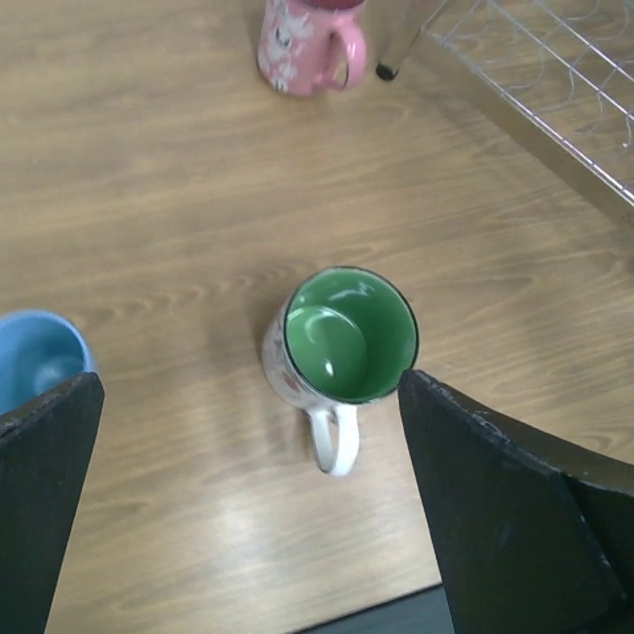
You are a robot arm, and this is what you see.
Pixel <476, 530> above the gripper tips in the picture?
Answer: No.
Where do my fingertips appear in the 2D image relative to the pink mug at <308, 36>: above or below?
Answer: In the 2D image, the fingertips are below the pink mug at <308, 36>.
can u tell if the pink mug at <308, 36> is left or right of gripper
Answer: For the pink mug at <308, 36>, it's right.
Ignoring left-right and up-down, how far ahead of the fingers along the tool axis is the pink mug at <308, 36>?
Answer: It's 15.5 inches.
